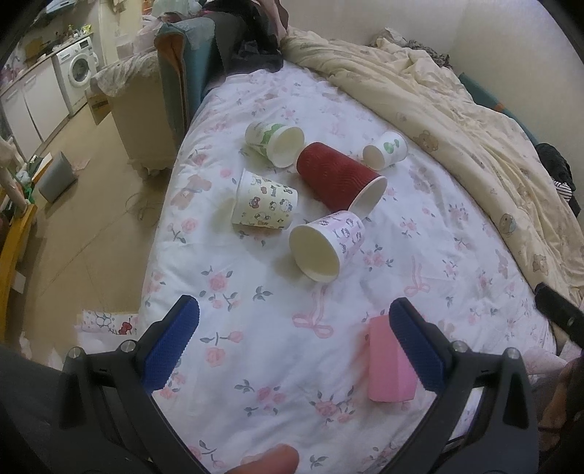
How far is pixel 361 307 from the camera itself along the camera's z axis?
258 millimetres

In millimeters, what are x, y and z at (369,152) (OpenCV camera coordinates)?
(143, -155, 389)

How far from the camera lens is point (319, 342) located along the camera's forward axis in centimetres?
22.4

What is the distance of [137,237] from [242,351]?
0.787 m

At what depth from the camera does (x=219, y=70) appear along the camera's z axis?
0.434 m

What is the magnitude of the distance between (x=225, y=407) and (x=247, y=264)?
16.2 centimetres

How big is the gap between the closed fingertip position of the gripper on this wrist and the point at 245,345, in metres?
0.115

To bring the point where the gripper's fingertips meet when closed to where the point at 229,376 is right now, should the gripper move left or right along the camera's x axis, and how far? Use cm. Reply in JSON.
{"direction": "left", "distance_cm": 6.1}

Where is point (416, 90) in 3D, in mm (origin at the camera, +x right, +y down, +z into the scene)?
(447, -520, 603)

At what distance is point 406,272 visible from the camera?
11.56 inches

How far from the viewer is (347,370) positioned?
8.27 inches

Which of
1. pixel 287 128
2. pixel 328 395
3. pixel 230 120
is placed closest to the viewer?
pixel 328 395

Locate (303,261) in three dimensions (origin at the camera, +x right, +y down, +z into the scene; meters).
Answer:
(0.011, 0.032, 0.259)

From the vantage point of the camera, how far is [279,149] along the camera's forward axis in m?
0.326

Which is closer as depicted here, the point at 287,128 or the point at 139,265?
the point at 287,128

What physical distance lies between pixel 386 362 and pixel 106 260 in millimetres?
967

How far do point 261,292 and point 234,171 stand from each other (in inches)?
7.29

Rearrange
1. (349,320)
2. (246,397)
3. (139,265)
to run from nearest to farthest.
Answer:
(246,397), (349,320), (139,265)

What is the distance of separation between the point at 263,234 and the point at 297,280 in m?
0.073

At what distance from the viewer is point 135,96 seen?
1.563 feet

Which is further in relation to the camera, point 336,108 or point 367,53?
point 367,53

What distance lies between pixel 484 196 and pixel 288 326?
51.2cm

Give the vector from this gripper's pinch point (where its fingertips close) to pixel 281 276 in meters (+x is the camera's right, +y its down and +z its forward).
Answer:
(-0.013, 0.015, 0.126)

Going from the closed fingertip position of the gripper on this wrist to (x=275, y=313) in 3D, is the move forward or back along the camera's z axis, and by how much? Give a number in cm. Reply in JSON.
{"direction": "forward", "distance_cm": 10.1}

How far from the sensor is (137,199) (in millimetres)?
818

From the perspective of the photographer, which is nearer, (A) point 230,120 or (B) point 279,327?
(B) point 279,327

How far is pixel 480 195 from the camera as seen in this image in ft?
1.276
